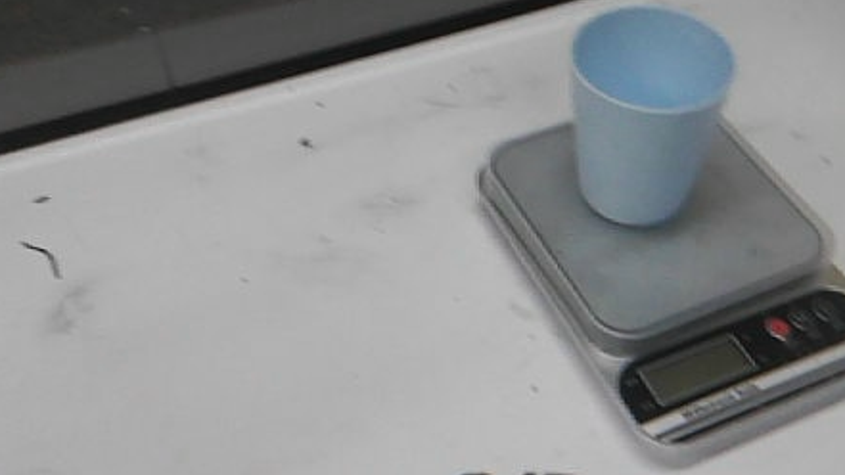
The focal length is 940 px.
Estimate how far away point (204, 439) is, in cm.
43.5
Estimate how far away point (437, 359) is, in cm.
47.0
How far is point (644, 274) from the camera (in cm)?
45.9
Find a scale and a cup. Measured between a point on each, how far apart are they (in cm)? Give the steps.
Scale: at (715, 322), depth ≈ 45.9 cm
Cup: at (652, 66), depth ≈ 46.1 cm
Offset across the image ≈ 12.9 cm
Depth offset = 46.1 - 45.9 = 0.2 cm
Distance = √(offset across the image² + depth offset²) = √(12.9² + 0.2²) = 12.9 cm
